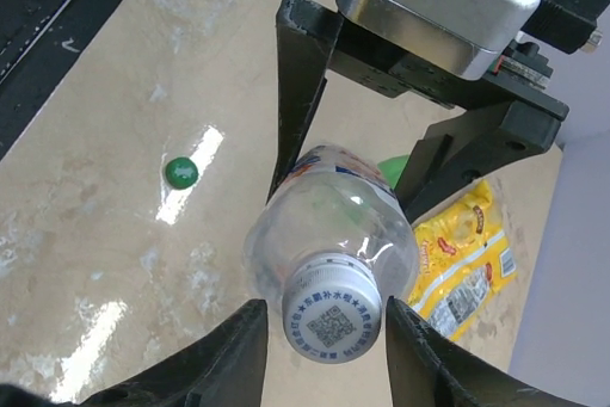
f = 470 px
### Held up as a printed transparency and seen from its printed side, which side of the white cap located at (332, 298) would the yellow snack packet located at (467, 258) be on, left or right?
right

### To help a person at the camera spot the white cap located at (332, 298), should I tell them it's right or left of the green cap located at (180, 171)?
right

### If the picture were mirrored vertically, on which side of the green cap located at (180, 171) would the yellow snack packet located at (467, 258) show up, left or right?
right

